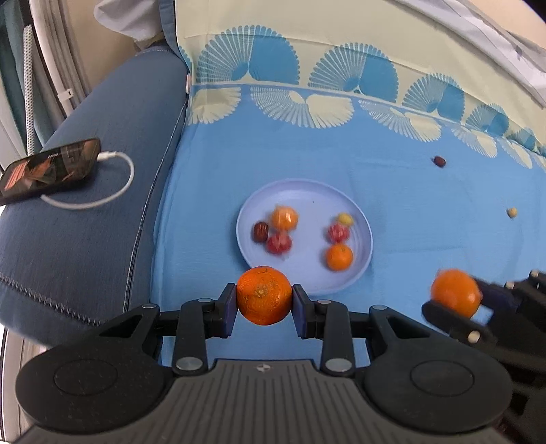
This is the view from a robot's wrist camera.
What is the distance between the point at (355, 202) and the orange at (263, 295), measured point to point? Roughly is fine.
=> ~0.35 m
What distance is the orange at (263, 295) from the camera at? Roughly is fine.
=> ~0.13 m
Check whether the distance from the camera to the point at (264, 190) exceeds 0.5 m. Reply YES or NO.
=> NO
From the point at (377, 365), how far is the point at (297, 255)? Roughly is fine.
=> ~0.30 m
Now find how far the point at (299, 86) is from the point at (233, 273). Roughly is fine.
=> ~0.53 m
